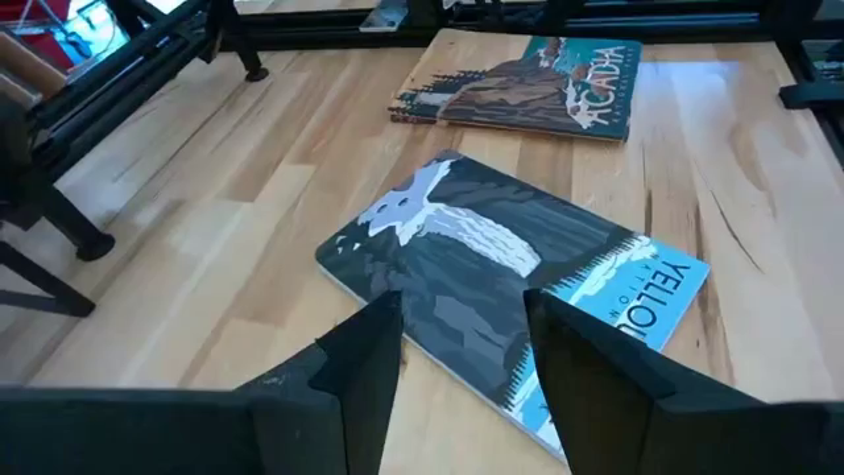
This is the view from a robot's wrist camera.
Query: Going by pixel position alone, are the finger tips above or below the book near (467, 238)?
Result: below
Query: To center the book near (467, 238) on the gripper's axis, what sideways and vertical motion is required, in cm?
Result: right by 1.9 centimetres / down by 4.7 centimetres
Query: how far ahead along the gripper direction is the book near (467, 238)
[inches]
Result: 7.6 inches
